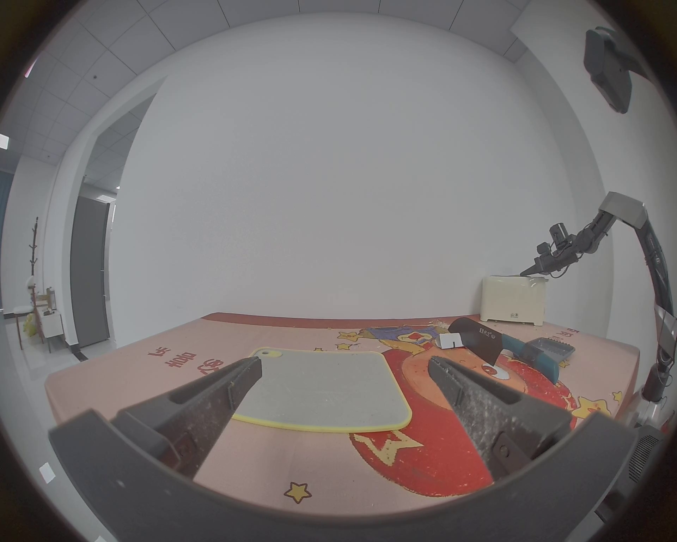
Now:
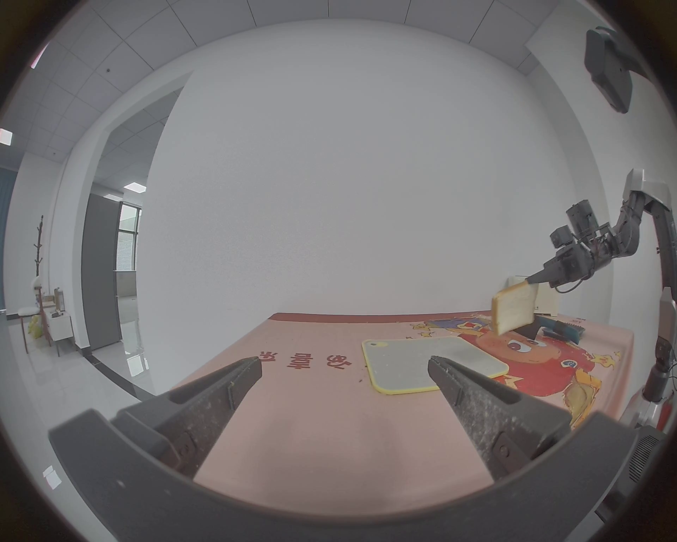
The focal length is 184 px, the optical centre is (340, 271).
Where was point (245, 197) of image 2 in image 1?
[191, 197]
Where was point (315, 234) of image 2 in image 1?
[250, 231]
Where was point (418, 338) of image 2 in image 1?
[327, 351]
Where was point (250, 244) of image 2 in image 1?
[193, 243]
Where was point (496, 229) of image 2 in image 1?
[467, 220]
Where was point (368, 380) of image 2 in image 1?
hidden
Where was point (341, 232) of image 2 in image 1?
[276, 228]
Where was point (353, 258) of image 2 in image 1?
[289, 256]
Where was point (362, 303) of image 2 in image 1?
[299, 305]
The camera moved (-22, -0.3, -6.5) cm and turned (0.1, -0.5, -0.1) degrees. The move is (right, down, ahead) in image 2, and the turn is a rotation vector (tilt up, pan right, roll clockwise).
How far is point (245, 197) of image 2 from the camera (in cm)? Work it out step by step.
Match in image 1: (191, 197)
Lens distortion: too large to triangulate
Estimated depth ≈ 66.6 cm
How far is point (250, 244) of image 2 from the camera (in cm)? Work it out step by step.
Match in image 1: (193, 243)
Lens distortion: too large to triangulate
Estimated depth ≈ 66.9 cm
